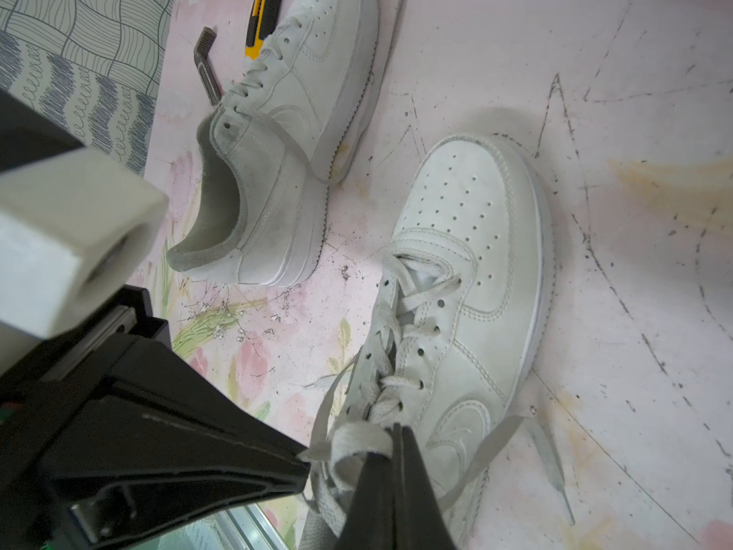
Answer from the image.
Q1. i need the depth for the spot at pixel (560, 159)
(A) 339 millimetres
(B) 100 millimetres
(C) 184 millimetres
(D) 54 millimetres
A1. (C)

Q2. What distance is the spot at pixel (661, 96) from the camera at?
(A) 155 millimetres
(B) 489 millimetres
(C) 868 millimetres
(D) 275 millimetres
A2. (A)

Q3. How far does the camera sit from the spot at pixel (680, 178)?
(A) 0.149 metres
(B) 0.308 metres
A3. (A)

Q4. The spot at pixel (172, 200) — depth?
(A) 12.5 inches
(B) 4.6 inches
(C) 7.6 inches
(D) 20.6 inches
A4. (D)

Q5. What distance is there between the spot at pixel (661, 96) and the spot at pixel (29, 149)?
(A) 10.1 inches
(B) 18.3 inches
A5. (A)

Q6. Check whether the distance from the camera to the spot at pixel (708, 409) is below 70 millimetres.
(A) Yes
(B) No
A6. (B)

